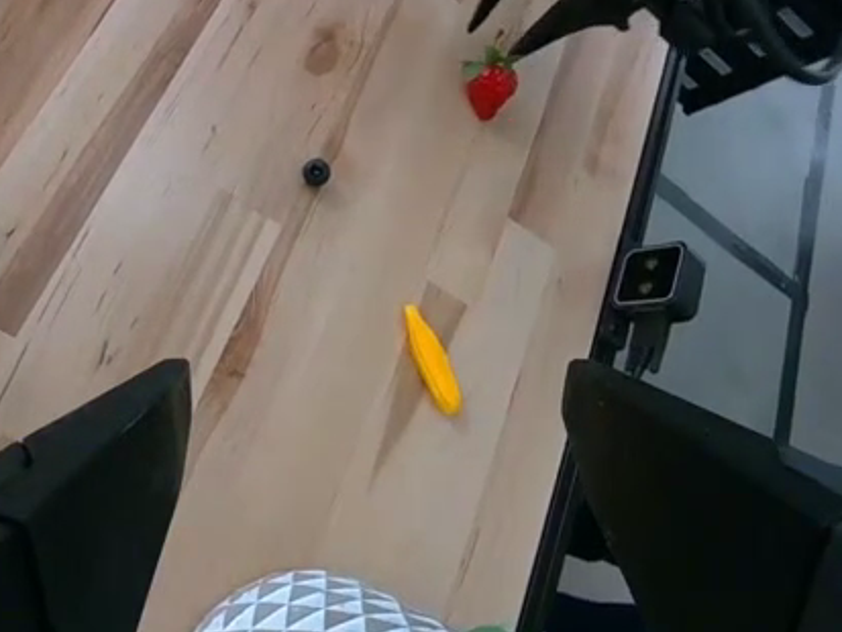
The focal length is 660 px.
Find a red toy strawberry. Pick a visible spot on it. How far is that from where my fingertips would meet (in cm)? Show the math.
Where the fingertips would meet: pixel (393, 394), depth: about 11.0 cm
Red toy strawberry: pixel (488, 76), depth: about 42.8 cm
Ahead = object depth - fingertip depth = 42.8 - 11.0 = 31.8 cm
Right of the fingertips: about 9.1 cm
Down from the fingertips: about -15.0 cm
Total distance = sqrt(ahead^2 + right^2 + down^2) = sqrt(31.8^2 + 9.1^2 + (-15.0)^2) = 36.3 cm
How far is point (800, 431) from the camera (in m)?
2.148
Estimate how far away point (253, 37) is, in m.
0.380
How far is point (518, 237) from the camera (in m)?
0.445
